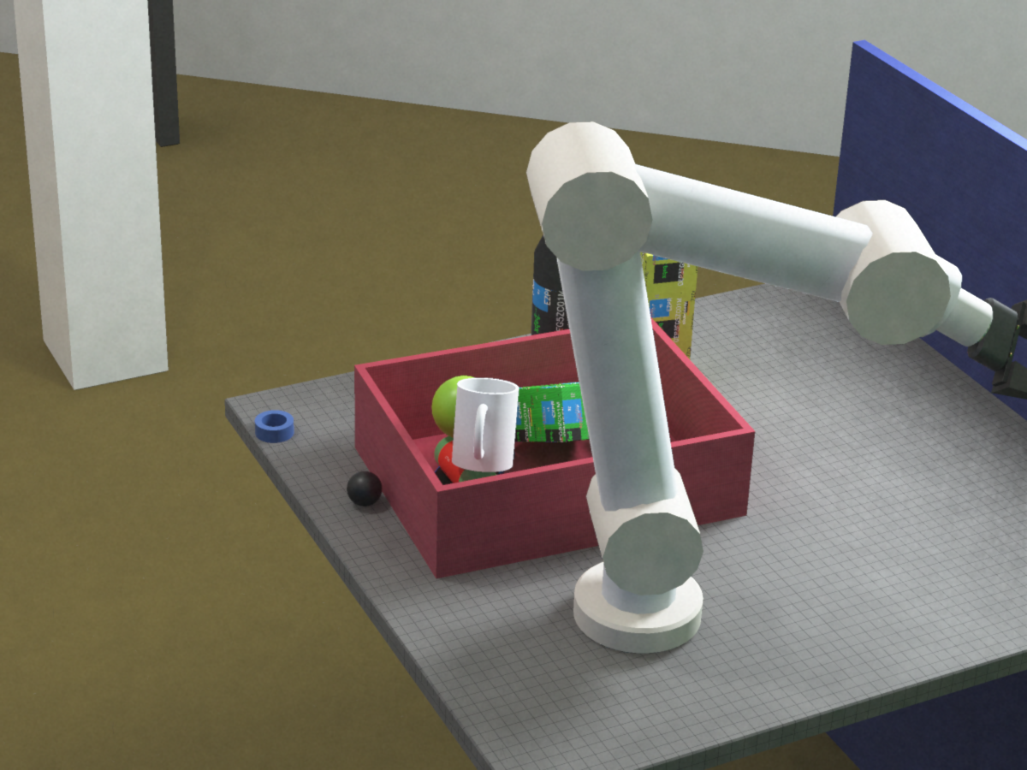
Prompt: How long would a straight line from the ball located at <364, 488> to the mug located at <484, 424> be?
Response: 18cm

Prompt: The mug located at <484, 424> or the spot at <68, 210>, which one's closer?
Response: The mug located at <484, 424>

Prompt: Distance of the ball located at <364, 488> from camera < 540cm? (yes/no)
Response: Yes

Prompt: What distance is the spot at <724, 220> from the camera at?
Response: 222cm

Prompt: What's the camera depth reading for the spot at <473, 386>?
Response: 264cm

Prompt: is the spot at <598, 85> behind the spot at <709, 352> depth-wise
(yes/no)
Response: Yes

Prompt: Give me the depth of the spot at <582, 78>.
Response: 553cm

